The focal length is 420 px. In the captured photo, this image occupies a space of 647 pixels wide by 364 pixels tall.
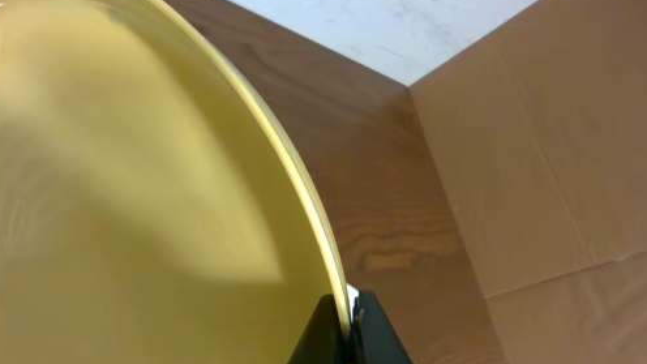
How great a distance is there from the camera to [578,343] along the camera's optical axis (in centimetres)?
53.1

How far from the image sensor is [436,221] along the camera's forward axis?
626 millimetres

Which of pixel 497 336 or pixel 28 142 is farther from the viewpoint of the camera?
pixel 497 336

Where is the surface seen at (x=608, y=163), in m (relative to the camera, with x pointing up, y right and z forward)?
(0.023, 0.363, 0.522)

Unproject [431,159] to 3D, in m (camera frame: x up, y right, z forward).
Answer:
(0.037, 0.180, 0.700)

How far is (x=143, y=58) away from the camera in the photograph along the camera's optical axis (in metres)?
0.103

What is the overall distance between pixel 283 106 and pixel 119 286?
15.25 inches

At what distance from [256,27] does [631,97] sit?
18.67 inches

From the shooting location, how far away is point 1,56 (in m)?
0.117

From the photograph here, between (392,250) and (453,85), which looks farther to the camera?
(453,85)

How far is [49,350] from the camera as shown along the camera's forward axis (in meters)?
0.137

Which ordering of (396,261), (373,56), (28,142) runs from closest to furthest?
(28,142) < (396,261) < (373,56)

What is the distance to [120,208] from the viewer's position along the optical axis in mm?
117

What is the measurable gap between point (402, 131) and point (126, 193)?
589 millimetres

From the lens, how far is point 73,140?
0.117m

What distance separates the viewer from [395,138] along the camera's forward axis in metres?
0.643

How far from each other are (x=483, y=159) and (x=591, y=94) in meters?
0.169
